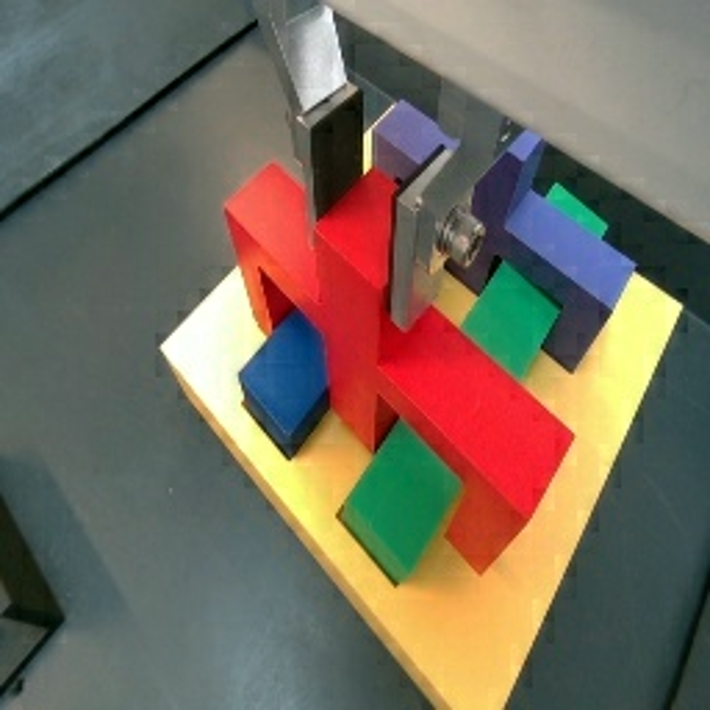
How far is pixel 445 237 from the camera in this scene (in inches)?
4.54

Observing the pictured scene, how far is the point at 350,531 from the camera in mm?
213

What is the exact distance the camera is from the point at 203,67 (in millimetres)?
456

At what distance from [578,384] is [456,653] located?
0.132m

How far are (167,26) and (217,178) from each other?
0.151 meters

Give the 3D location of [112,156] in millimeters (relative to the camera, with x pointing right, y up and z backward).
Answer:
(-222, 140, -405)

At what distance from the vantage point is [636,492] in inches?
10.89

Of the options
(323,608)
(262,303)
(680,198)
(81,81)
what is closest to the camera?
(680,198)

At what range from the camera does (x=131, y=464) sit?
0.288m

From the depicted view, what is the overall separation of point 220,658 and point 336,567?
0.298 feet

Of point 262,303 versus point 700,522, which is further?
point 700,522

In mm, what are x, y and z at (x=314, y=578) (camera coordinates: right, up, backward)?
(-19, -101, -259)

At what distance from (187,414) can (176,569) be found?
0.257ft

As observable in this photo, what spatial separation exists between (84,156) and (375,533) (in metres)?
0.398

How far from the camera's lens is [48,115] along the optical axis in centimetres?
38.7

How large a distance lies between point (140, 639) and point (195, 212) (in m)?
0.252

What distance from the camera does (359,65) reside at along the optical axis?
0.433 m

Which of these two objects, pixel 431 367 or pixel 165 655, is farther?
pixel 165 655

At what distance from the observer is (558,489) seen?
0.734ft

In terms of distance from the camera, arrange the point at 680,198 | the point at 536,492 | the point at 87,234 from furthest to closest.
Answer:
the point at 87,234 → the point at 536,492 → the point at 680,198

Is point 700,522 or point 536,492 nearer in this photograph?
point 536,492

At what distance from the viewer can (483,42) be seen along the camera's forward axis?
69mm

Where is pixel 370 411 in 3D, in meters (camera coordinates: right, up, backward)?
(0.010, -0.019, -0.195)
